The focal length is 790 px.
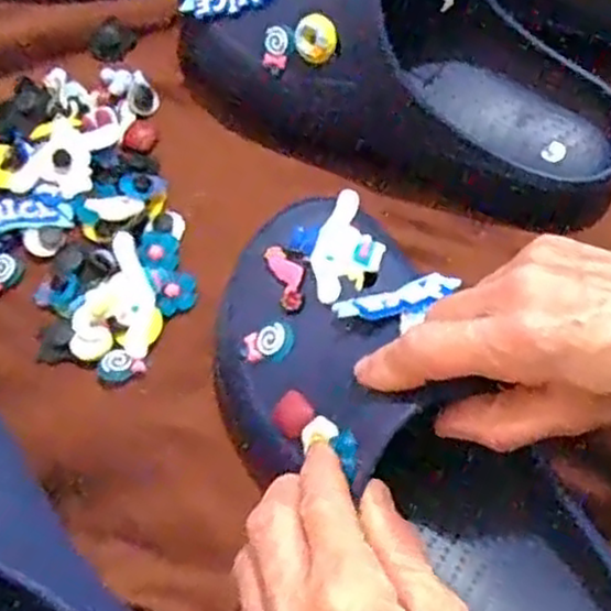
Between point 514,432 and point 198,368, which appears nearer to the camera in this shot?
point 514,432

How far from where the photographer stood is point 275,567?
0.29m

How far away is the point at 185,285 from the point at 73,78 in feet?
0.50

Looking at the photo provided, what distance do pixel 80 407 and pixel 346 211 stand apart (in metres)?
0.17

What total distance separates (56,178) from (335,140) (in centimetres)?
15.4

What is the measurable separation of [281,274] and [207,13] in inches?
6.37

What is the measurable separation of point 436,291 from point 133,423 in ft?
0.55

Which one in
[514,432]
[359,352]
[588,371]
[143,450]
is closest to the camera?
[588,371]

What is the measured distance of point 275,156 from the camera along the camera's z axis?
45.9 centimetres

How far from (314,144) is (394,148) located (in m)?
0.05

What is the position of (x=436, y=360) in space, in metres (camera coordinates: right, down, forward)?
(0.047, 0.019, 0.281)

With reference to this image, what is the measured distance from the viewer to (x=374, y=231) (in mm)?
377

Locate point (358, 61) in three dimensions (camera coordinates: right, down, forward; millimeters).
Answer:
(27, -127, 399)

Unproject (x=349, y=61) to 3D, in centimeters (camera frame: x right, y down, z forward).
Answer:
(2.3, -12.7, 40.1)

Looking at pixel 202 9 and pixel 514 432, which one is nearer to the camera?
pixel 514 432

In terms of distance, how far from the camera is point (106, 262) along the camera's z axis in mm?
431

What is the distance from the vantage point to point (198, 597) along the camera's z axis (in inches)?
14.88

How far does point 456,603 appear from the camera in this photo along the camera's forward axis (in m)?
0.29

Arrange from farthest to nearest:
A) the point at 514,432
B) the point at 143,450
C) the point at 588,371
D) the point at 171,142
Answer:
the point at 171,142 > the point at 143,450 > the point at 514,432 > the point at 588,371

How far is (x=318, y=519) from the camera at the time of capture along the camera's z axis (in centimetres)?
29.2

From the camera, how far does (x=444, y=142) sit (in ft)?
1.32

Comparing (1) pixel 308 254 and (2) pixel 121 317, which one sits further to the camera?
(2) pixel 121 317

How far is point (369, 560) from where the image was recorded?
0.28 m
